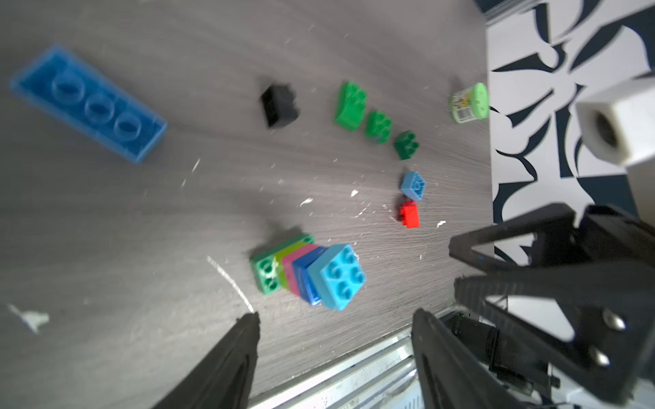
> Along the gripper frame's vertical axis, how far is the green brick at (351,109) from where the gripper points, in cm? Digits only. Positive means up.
5.0
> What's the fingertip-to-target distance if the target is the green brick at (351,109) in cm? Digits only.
24.5
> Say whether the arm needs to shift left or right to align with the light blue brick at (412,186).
right
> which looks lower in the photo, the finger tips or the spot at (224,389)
the spot at (224,389)
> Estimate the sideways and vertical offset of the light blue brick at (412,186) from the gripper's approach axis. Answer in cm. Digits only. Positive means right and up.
12.4, -6.0
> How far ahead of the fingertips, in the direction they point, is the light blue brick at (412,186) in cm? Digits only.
26.3
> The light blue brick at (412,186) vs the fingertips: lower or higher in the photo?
higher
